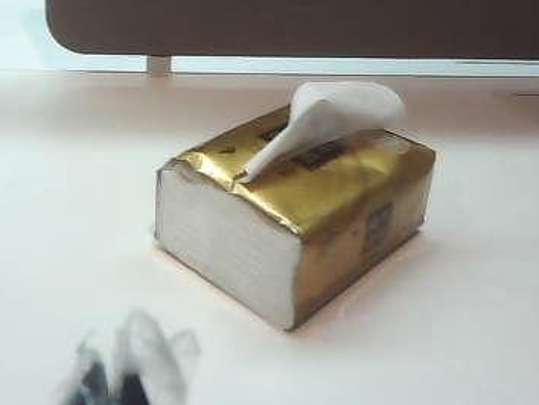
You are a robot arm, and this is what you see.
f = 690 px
distance, fingertips to the gold tissue box located at x=288, y=238 (centimeters) = 24.0
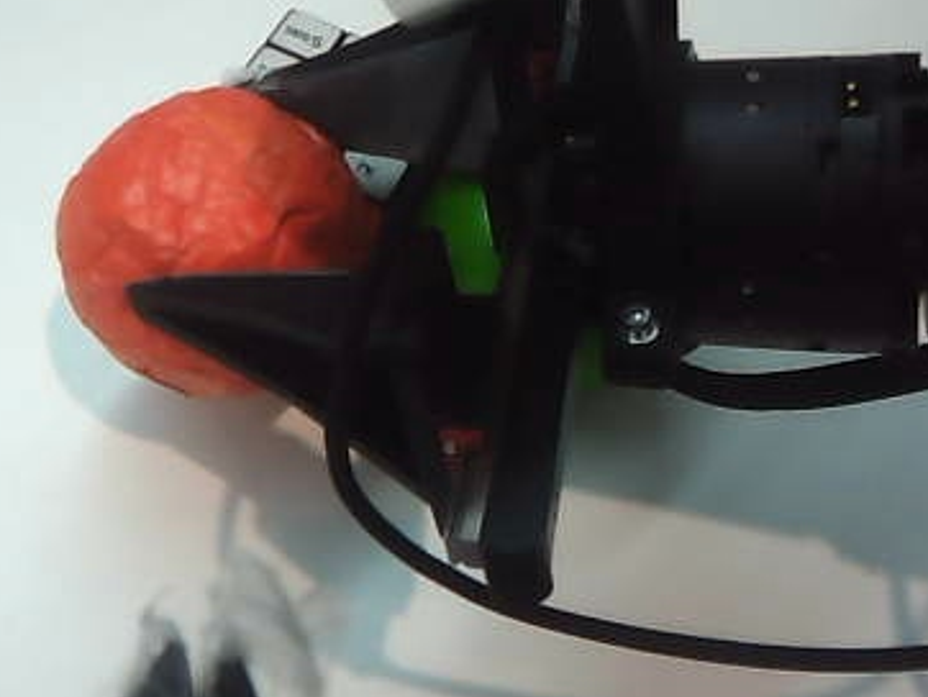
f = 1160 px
distance, fingertips to the orange-red wrinkled fruit located at x=211, y=180 (centimeters) = 16.8
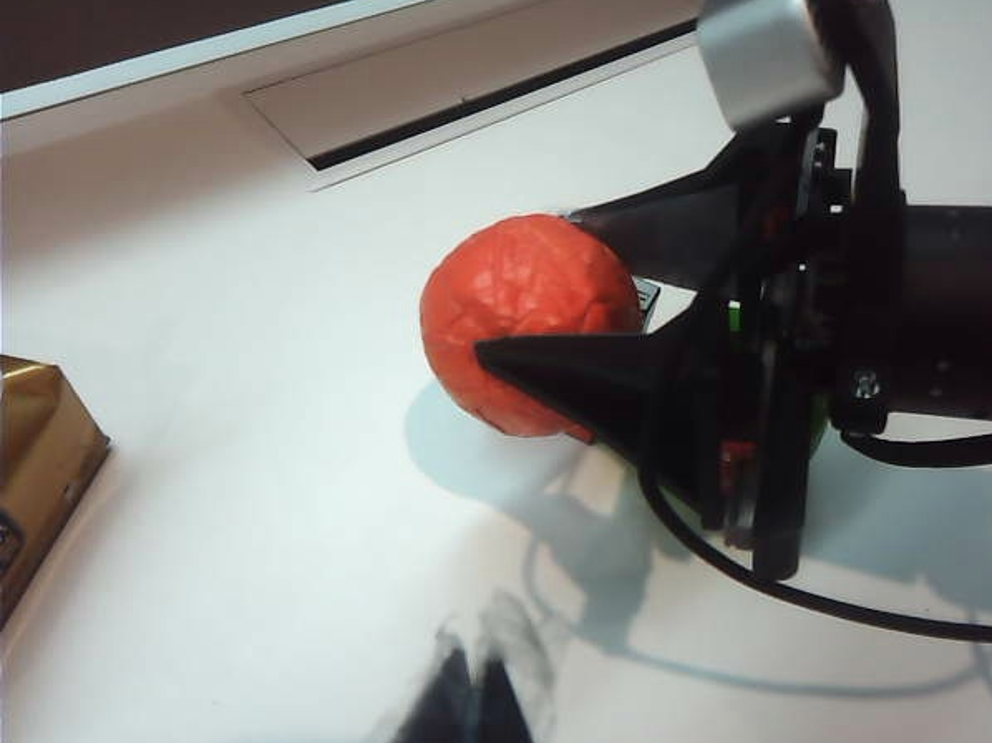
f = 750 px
distance, fingertips to the orange-red wrinkled fruit located at x=528, y=276 (centimeters) = 15.3
